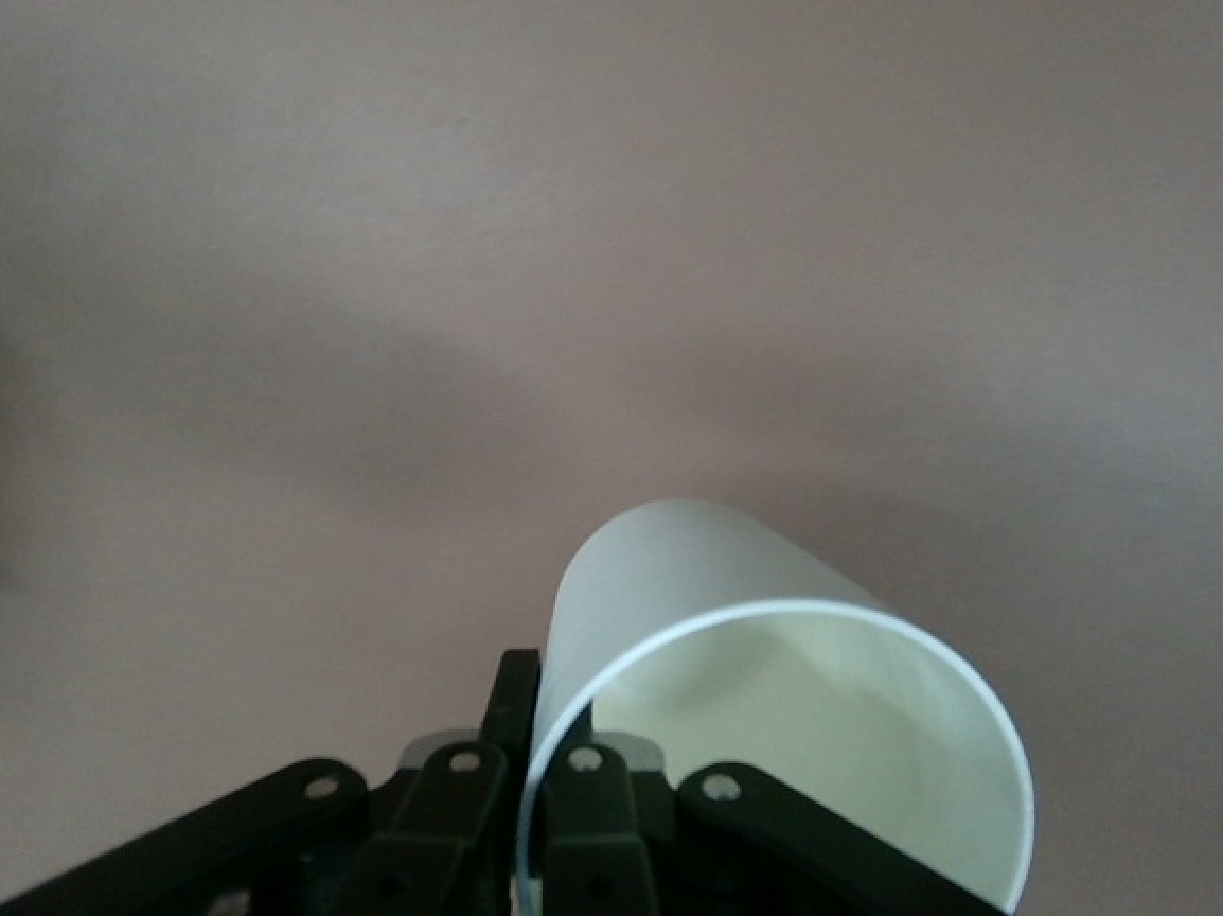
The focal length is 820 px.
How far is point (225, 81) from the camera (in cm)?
30.6
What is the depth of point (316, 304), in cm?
31.7
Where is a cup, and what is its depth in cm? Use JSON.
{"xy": [732, 688], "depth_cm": 21.5}
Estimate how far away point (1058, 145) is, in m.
0.289
